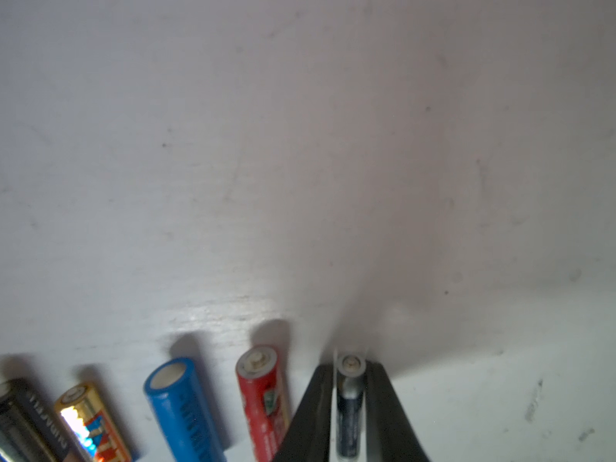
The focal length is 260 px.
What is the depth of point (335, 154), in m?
0.07
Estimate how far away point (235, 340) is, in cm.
8.7
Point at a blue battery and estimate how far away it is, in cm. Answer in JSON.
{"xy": [172, 387], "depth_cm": 7.8}
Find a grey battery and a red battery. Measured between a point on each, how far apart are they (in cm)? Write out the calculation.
Grey battery: at (351, 363), depth: about 8.5 cm
Red battery: at (259, 372), depth: about 7.8 cm
Gap in the image plane: about 2.8 cm
Depth gap = 8.5 - 7.8 = 0.7 cm
Distance = sqrt(gap in the image plane^2 + depth gap^2) = sqrt(2.8^2 + 0.7^2) = 2.9 cm
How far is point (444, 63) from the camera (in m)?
0.06
